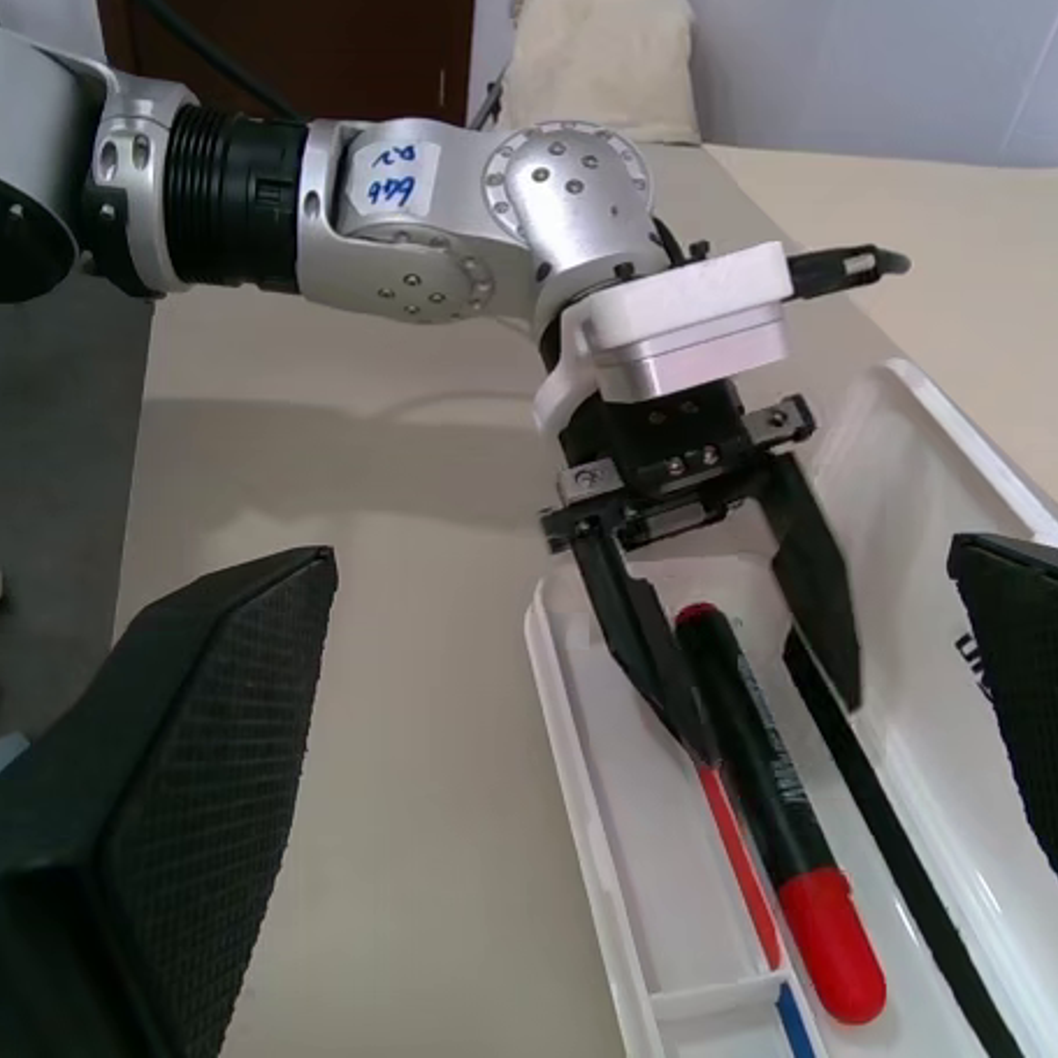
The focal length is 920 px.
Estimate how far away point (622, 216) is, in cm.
29.0
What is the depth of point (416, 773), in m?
0.261
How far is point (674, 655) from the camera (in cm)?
26.8
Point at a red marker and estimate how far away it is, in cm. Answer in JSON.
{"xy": [813, 889], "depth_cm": 24.2}
